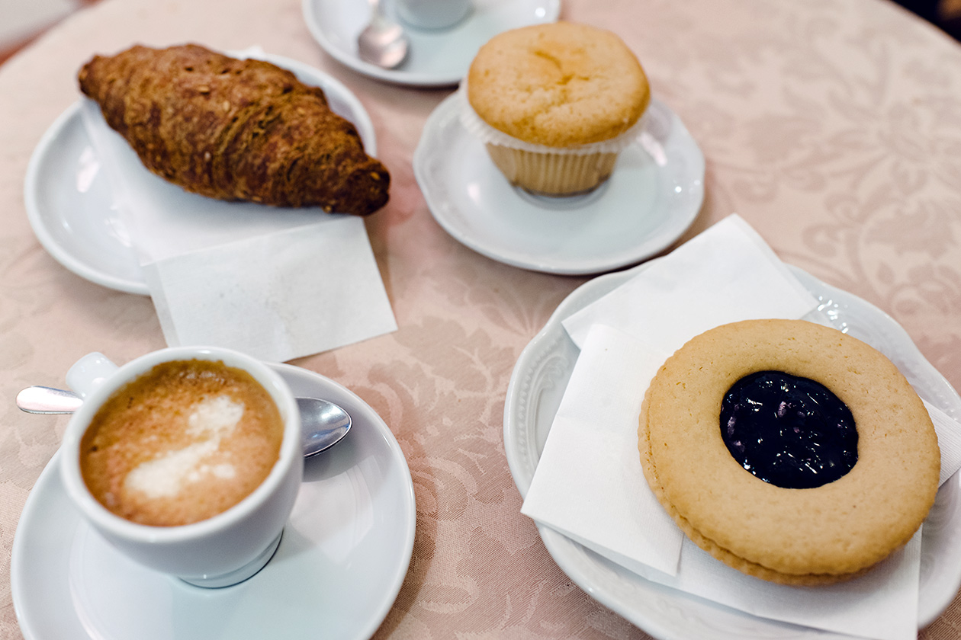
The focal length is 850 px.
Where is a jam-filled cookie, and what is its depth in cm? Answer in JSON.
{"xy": [788, 449], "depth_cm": 29.0}
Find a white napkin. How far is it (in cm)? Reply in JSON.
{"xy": [244, 264], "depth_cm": 36.1}
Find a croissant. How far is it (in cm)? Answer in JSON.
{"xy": [233, 128], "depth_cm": 37.3}
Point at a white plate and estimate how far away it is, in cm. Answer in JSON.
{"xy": [91, 198], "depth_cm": 39.0}
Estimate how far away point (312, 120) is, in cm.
38.1
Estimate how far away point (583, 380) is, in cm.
31.7
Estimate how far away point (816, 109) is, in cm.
44.1
